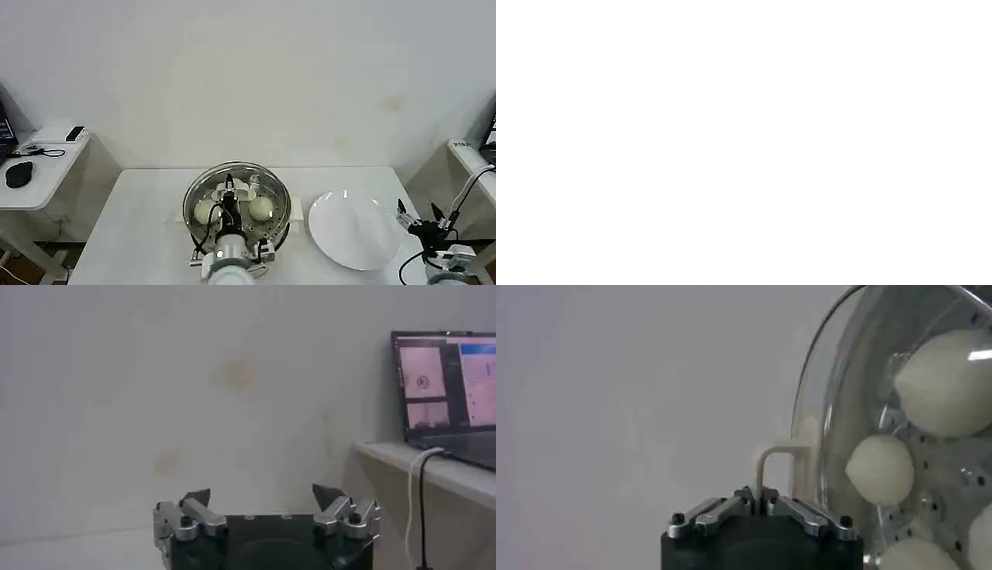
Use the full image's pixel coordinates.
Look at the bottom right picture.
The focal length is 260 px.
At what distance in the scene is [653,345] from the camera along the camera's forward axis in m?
0.50

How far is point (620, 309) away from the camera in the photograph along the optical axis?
1.593ft

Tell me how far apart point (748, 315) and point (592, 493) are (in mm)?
497

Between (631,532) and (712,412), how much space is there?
33.1cm

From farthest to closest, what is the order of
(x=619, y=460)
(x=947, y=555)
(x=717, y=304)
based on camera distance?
1. (x=619, y=460)
2. (x=717, y=304)
3. (x=947, y=555)

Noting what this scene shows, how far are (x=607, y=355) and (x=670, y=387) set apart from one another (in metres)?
0.14

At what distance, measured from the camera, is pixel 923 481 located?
0.24m

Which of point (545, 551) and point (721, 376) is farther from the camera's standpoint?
point (545, 551)

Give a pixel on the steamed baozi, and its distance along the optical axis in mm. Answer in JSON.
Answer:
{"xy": [879, 470], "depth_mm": 257}

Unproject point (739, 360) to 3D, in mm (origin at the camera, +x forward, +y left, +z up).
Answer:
(505, 5, 133)

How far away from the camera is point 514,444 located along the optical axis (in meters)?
0.53

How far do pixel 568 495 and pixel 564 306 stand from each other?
1.268 feet

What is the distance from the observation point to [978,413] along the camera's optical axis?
7.10 inches

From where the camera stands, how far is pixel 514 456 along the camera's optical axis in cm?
53.8

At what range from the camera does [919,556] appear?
205 mm

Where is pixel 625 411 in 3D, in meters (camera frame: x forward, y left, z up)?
(0.522, 0.240, 0.035)

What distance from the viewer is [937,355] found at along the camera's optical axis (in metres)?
0.19

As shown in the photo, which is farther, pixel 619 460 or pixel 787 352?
pixel 619 460
